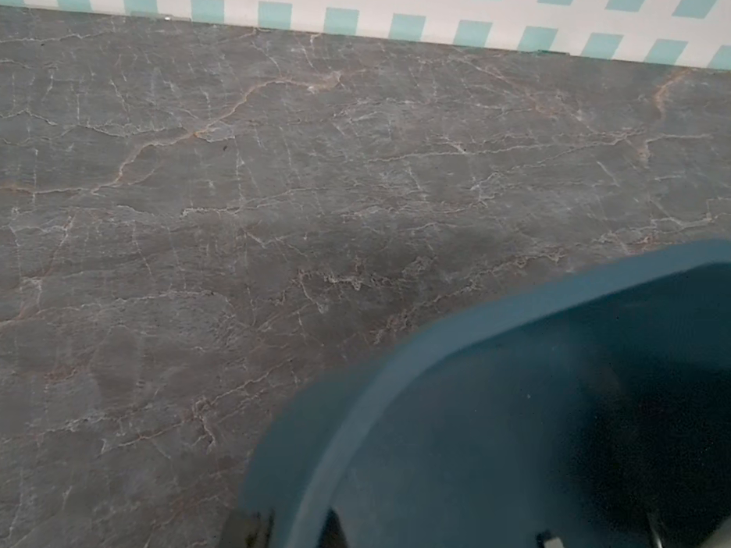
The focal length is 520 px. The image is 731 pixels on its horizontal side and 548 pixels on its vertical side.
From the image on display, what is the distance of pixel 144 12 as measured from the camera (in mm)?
425

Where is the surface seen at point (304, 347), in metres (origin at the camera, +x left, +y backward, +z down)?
(0.033, -0.265, 0.035)

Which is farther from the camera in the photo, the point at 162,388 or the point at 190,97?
the point at 190,97

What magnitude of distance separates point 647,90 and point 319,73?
264 millimetres

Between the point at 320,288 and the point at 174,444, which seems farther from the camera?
the point at 320,288

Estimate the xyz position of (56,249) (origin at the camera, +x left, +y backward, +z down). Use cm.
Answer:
(17.0, -26.2, -1.3)

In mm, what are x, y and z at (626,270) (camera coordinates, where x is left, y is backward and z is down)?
(-50, -115, -1)

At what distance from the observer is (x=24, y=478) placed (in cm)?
20.1

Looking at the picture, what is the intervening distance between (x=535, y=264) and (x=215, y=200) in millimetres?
192

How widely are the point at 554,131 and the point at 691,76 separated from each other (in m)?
0.16

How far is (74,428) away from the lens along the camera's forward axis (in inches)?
8.53

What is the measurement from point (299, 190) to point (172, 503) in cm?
18.3

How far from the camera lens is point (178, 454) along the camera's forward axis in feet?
0.73

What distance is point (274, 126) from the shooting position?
352mm

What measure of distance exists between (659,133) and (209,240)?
1.120ft

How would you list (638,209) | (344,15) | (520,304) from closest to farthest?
(520,304) < (638,209) < (344,15)

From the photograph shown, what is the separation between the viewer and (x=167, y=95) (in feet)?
1.14

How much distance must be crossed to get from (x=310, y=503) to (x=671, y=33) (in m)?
0.55

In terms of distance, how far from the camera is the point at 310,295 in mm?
283

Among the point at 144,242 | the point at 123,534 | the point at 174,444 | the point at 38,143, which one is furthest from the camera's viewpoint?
the point at 38,143

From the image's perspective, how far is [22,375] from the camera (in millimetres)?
223

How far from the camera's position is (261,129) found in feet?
1.14

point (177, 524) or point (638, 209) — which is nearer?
point (177, 524)
